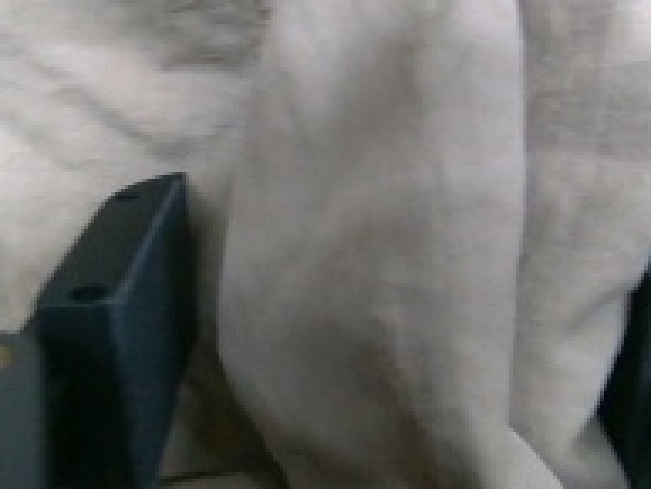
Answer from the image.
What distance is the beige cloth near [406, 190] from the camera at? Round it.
The beige cloth near [406, 190] is at a depth of 6 cm.
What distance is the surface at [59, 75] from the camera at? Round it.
The surface at [59, 75] is at a depth of 11 cm.
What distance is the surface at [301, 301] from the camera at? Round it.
The surface at [301, 301] is at a depth of 7 cm.
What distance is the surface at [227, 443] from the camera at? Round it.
The surface at [227, 443] is at a depth of 10 cm.
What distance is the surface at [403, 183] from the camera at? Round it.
The surface at [403, 183] is at a depth of 7 cm.
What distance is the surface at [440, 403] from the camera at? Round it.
The surface at [440, 403] is at a depth of 7 cm.
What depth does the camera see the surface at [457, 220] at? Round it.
From the lens, the surface at [457, 220] is about 6 cm away.
